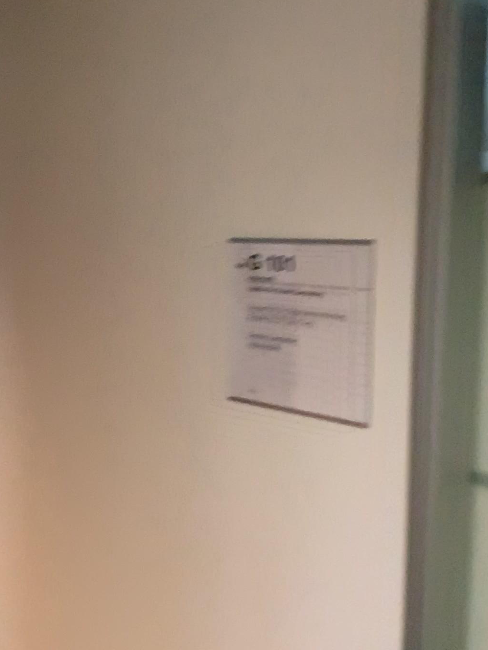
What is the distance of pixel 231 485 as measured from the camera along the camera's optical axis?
1029mm

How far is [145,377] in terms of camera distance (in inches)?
44.3

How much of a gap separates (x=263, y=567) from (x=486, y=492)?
0.30m

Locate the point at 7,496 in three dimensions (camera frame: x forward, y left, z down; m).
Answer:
(1.44, 0.45, 0.32)

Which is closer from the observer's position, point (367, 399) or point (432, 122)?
point (432, 122)

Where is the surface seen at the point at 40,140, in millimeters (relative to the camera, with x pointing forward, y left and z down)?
(1263, 342, -311)

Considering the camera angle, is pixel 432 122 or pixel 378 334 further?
pixel 378 334

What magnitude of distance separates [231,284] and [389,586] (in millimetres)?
409

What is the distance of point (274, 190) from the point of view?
0.94 m

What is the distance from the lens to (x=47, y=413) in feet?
4.33

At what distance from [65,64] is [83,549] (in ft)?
2.61

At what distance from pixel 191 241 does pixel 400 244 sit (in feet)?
1.02

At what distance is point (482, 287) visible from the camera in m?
0.89

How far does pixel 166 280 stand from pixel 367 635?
523 mm

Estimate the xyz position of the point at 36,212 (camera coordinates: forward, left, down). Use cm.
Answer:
(129, 35, -19)

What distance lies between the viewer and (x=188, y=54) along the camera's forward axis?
1.01m

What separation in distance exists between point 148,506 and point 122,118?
1.90 feet

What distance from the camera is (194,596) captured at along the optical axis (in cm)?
110

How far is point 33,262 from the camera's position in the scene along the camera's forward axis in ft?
4.29

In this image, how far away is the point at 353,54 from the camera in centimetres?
85
